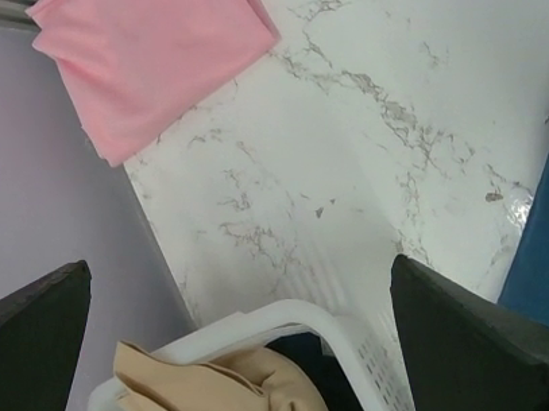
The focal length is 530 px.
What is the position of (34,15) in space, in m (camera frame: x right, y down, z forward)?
(-0.243, -0.193, 0.519)

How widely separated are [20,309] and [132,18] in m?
0.407

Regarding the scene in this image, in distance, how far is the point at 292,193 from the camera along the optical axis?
0.427 meters

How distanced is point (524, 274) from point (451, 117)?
11.0 centimetres

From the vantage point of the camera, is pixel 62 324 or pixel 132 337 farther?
pixel 132 337

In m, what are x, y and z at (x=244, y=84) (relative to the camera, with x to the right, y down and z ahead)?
(-0.025, -0.101, 0.438)

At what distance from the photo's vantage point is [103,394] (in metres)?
0.415

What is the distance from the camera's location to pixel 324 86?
1.316ft

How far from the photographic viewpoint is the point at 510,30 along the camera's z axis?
332 millimetres

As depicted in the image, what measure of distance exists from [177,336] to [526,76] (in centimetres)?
38.2

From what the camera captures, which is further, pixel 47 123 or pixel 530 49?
pixel 47 123

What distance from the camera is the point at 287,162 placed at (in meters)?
0.426

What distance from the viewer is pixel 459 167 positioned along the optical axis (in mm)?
357

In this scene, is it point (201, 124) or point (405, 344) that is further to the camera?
point (201, 124)

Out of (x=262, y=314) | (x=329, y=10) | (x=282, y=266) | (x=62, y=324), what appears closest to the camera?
(x=62, y=324)

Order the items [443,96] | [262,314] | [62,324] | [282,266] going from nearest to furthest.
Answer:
[62,324] < [262,314] < [443,96] < [282,266]

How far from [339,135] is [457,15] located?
11.2 centimetres

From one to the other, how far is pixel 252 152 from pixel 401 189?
0.128 metres

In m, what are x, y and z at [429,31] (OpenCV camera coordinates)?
(0.103, -0.116, 0.357)

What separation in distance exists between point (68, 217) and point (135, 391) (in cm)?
20.8

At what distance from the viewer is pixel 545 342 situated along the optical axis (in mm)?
88

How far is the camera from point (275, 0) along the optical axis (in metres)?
0.413

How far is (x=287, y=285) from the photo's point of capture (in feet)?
1.442
